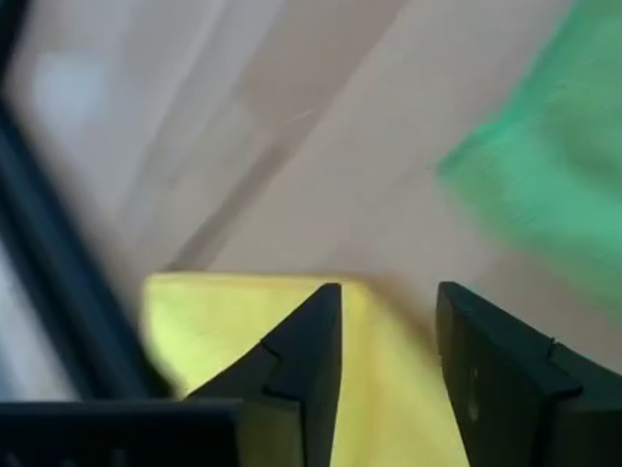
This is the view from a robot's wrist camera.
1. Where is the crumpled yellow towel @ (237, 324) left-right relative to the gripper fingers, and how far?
left 6.5cm
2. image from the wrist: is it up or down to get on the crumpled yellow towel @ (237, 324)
down
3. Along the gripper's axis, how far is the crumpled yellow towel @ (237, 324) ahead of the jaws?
around 11.3cm
